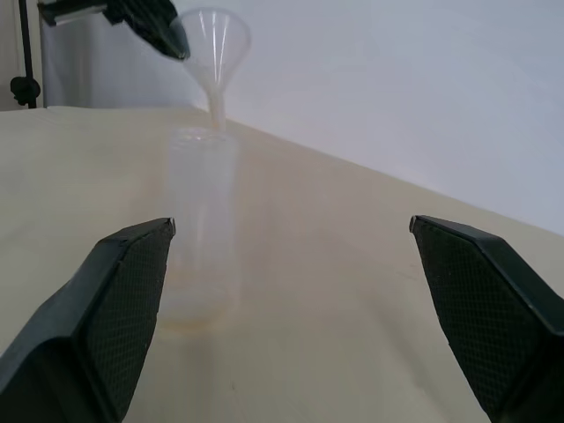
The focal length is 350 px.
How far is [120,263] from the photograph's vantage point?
6.7 cm

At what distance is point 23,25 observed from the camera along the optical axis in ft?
2.873

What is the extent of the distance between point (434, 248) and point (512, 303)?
2.8 cm

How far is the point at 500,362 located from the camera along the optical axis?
65 millimetres

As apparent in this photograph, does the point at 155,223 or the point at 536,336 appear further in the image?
the point at 155,223

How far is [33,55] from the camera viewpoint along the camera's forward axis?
911mm

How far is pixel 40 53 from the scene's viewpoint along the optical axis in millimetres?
925

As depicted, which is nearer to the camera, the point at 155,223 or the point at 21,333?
the point at 21,333

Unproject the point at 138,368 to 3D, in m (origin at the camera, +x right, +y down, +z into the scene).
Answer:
(-0.030, 0.035, 0.076)

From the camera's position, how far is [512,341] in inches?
2.45

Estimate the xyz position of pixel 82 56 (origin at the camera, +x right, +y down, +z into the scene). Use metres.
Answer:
(-0.506, -0.401, 0.891)

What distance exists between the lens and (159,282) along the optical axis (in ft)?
0.300

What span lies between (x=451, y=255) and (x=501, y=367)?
25mm

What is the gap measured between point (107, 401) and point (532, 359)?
0.247ft

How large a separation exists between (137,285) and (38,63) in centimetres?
112.3

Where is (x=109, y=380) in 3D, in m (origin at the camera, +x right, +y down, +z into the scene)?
(-0.031, 0.031, 0.063)

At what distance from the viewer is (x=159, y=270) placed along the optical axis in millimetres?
92

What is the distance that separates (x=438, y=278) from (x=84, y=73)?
1.057 m

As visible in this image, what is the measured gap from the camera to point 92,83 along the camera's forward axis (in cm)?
90.4

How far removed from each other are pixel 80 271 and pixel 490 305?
0.261 ft
